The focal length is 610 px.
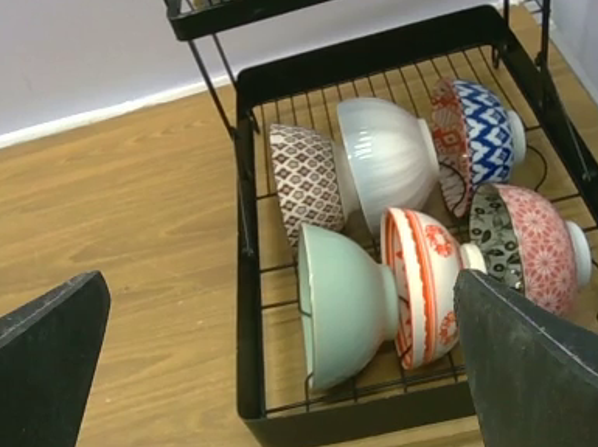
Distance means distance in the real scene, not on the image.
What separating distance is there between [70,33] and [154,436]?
501 mm

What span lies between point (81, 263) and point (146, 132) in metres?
0.200

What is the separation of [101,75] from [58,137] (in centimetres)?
10.1

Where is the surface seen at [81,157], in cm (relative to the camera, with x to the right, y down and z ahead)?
(-27.0, -8.2, 75.5)

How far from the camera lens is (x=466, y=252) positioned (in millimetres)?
417

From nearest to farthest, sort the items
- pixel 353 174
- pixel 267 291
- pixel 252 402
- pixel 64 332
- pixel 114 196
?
pixel 64 332
pixel 252 402
pixel 353 174
pixel 267 291
pixel 114 196

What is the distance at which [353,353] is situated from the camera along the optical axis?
15.45 inches

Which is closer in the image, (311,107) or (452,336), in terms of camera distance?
(452,336)

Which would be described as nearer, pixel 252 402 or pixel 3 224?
pixel 252 402

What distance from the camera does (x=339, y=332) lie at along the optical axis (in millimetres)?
382

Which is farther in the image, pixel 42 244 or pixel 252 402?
pixel 42 244

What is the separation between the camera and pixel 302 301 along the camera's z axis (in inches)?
19.47

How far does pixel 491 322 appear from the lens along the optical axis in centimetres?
12.1

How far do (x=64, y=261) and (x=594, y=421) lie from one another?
62.7 centimetres

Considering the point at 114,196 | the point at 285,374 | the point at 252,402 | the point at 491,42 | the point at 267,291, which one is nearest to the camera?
the point at 252,402

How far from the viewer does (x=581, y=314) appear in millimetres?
447

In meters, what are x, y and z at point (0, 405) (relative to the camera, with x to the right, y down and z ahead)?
(-0.048, 0.029, 0.098)

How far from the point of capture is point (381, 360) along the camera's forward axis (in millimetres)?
461

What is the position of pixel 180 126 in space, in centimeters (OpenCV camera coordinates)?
(-14.4, -11.8, 74.2)

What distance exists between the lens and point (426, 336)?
38.3 centimetres

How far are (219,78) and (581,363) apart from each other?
0.746 m

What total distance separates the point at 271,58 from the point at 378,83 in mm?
168

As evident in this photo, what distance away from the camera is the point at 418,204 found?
483 millimetres
